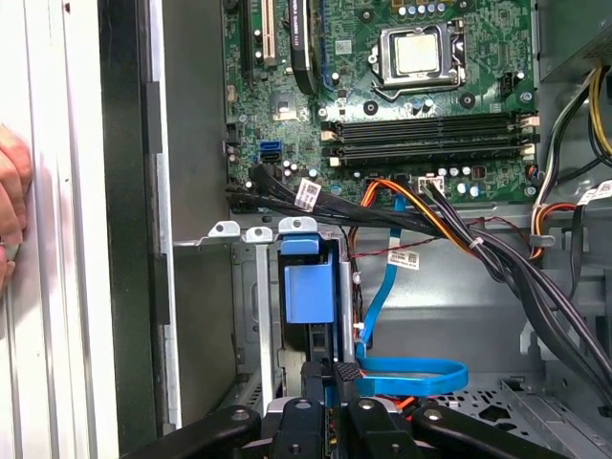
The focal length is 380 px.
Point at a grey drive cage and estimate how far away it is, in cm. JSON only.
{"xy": [265, 316], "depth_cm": 17.6}
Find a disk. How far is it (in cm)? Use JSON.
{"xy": [308, 292], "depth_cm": 17.1}
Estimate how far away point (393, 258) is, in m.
0.26
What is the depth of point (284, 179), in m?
0.31
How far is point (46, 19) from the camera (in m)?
0.36
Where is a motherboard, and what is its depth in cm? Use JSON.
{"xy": [382, 86], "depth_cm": 30.0}
